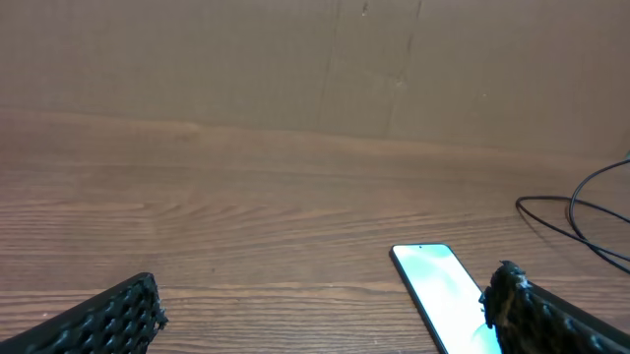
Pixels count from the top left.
Is the phone located at x=443, y=288 sitting left or right of the fingertips? For the phone located at x=443, y=288, it's right.
How far does the TCP still need to travel forward to reach the level of the phone located at x=443, y=288? A rough figure will do. 0.17 m forward.
